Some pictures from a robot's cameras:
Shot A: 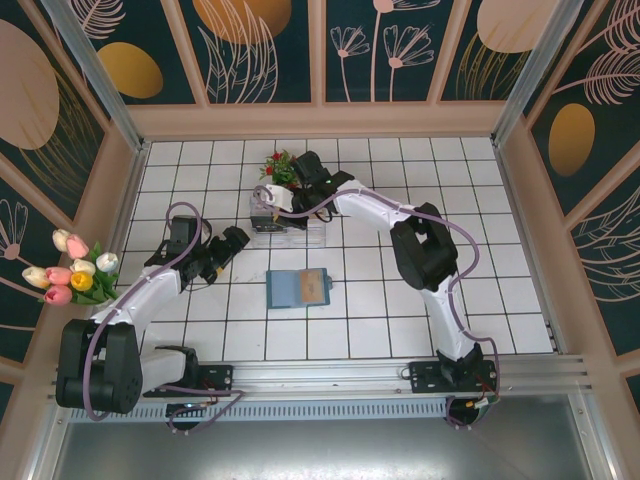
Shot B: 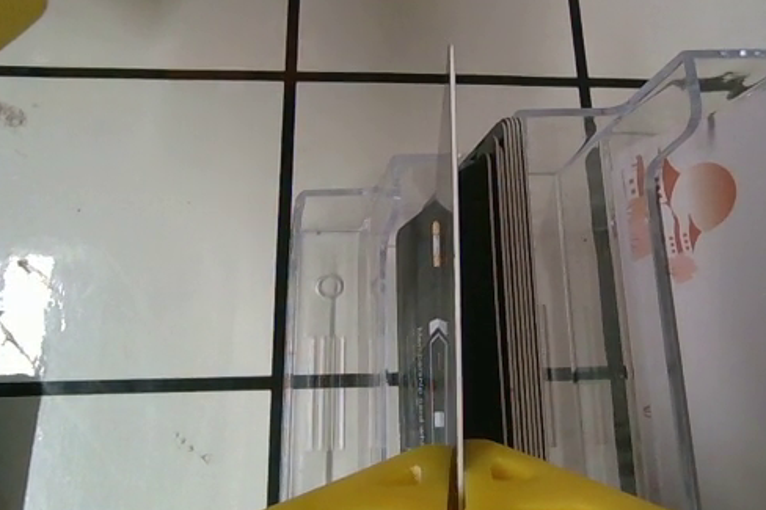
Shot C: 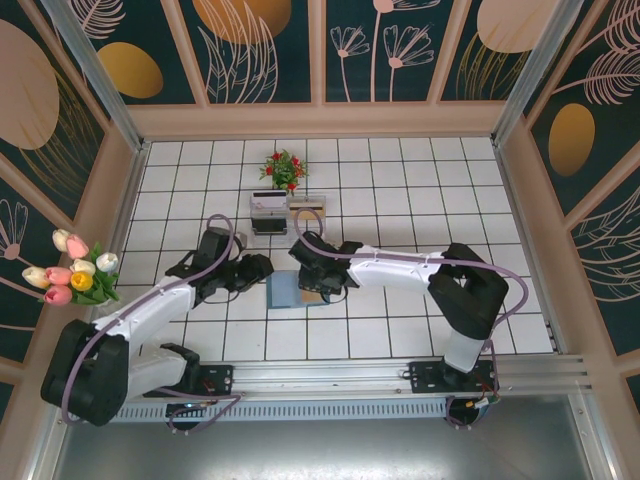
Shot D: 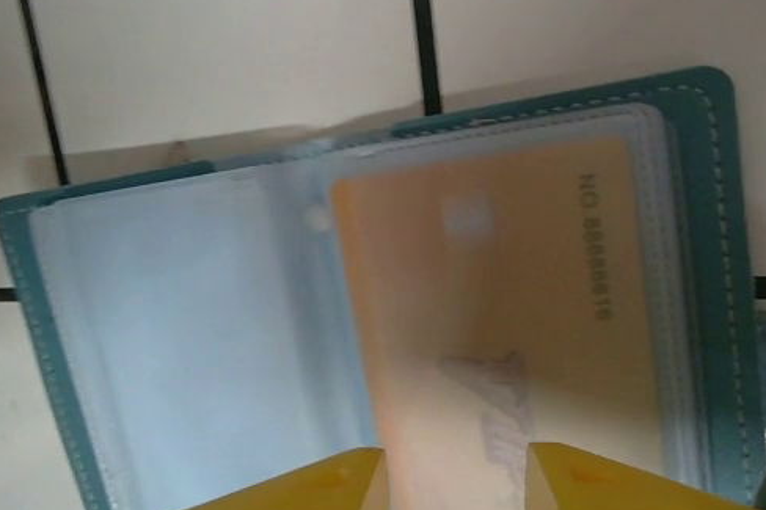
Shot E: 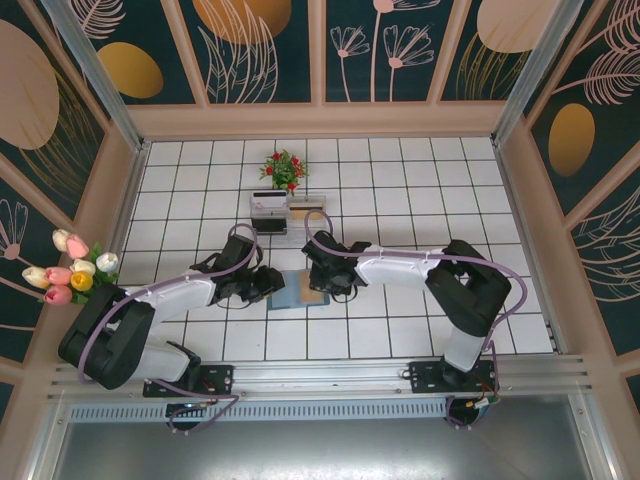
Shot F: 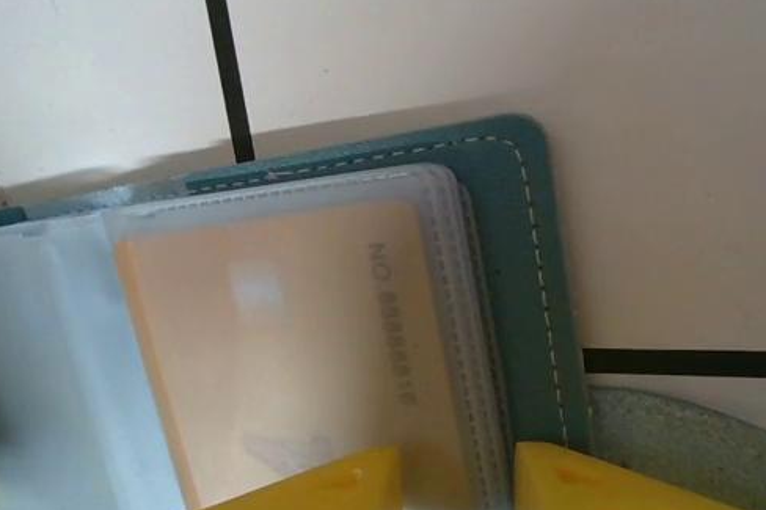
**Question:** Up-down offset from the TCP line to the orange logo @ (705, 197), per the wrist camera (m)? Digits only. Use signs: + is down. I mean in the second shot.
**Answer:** -0.03

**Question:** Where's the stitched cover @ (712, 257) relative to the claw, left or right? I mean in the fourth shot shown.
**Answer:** right

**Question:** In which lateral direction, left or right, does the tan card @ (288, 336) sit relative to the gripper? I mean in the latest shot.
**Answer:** left

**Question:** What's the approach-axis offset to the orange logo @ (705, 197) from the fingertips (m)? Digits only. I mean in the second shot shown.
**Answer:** 0.04

